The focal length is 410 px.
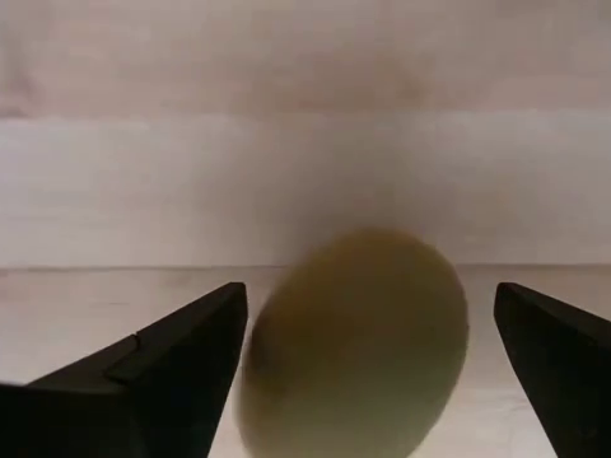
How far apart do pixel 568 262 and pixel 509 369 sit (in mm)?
42

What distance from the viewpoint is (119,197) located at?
0.14 meters

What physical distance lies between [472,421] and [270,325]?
0.08 meters

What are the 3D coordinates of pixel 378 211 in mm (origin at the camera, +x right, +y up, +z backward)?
(23, 5, -127)

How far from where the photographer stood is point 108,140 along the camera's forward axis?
0.13 metres

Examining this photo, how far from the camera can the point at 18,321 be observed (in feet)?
0.50

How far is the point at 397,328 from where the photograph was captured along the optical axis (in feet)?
0.41

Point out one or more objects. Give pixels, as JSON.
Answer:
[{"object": "olive-brown oval fruit", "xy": [358, 342]}]

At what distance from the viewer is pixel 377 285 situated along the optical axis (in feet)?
0.41

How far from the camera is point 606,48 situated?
0.350 ft

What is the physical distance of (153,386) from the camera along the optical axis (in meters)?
0.07

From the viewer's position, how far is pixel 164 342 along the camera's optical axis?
74 mm

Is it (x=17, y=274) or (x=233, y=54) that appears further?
(x=17, y=274)

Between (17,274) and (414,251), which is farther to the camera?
(17,274)

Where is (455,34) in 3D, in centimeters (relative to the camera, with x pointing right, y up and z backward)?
(4.1, 5.4, -11.1)

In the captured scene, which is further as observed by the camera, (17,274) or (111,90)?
(17,274)

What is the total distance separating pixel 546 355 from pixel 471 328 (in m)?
0.05

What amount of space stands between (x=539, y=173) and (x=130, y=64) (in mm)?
124
